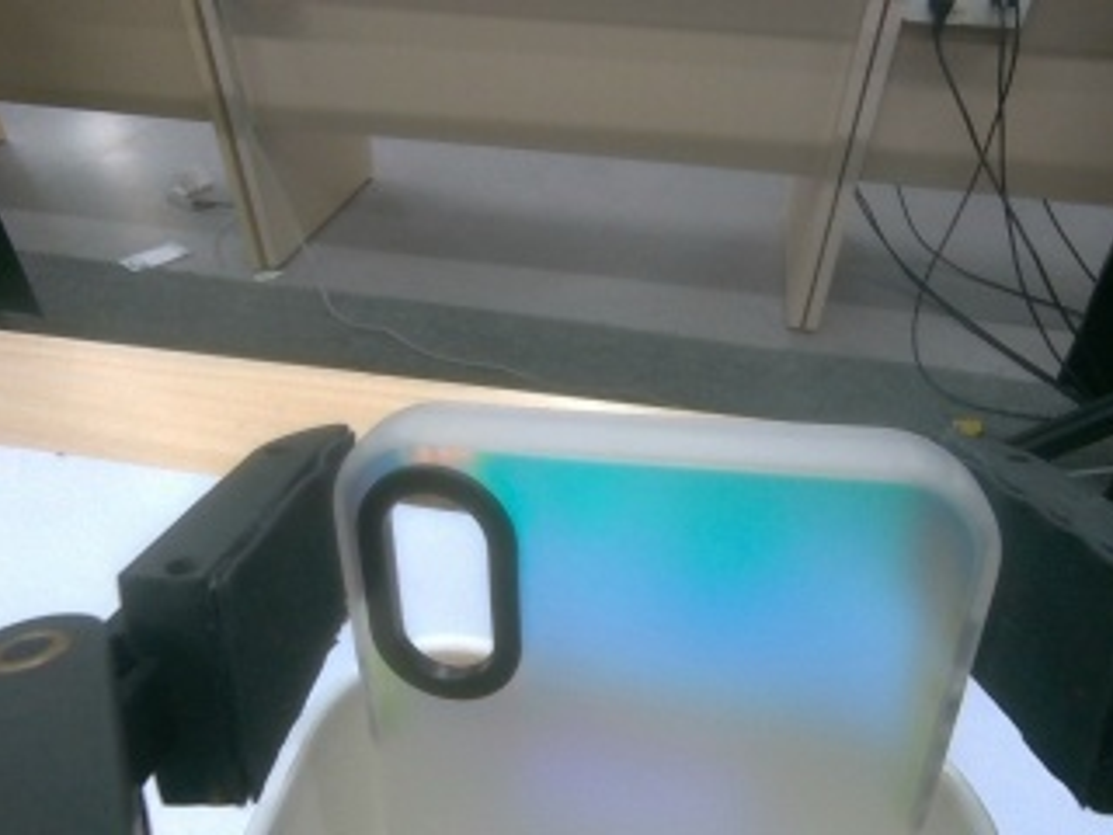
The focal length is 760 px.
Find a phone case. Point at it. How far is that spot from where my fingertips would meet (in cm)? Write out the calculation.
Where the fingertips would meet: pixel (623, 476), depth ~ 11.2 cm
Phone case: pixel (746, 565), depth ~ 7.1 cm
Ahead = object depth - fingertip depth = 7.1 - 11.2 = -4.1 cm
Right of the fingertips ~ 0.8 cm
Down from the fingertips ~ 0.5 cm
Distance = sqrt(ahead**2 + right**2 + down**2) = sqrt((-4.1)**2 + 0.8**2 + 0.5**2) = 4.2 cm
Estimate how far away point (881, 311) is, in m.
1.669
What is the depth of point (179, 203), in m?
1.946
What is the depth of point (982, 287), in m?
1.723
